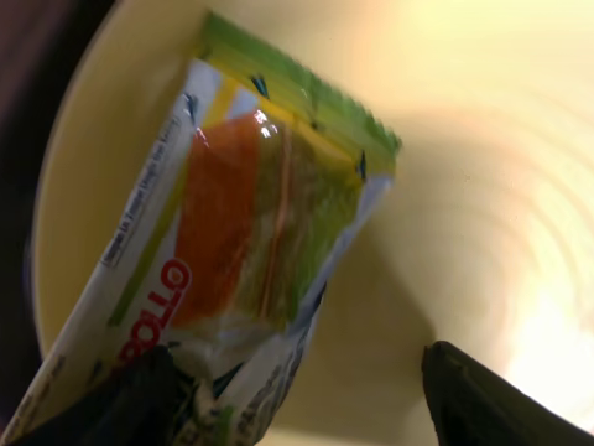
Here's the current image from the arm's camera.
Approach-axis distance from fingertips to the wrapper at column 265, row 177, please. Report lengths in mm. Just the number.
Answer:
15
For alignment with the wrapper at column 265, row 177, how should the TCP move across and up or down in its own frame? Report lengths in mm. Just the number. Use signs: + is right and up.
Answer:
-6, 42
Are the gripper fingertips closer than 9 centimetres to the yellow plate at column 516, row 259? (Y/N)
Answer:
Y
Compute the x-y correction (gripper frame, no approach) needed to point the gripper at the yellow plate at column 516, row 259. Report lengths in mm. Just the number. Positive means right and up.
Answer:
51, 25
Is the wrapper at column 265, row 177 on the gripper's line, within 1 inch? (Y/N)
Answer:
N
